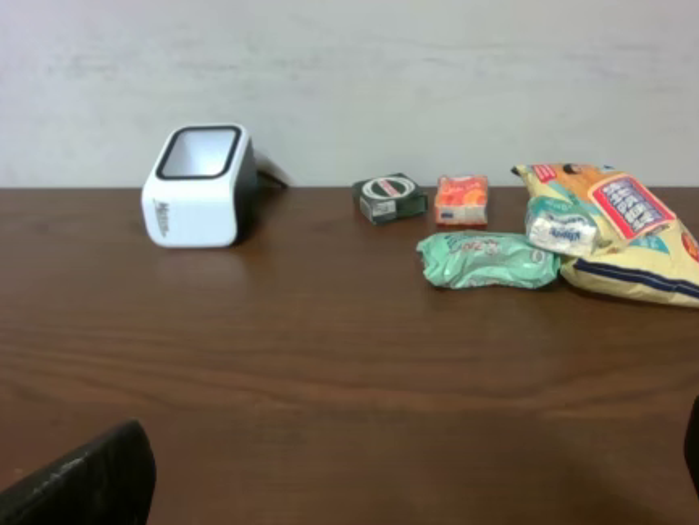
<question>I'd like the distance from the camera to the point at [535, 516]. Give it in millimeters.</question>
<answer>249 mm.</answer>
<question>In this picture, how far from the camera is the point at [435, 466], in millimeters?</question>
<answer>282 mm.</answer>
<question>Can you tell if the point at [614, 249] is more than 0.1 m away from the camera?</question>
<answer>Yep.</answer>
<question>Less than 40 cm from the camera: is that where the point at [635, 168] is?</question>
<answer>Nope.</answer>
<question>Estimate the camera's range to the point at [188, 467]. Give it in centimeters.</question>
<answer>29.9 cm.</answer>
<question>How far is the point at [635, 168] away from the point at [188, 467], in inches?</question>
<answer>20.4 in.</answer>
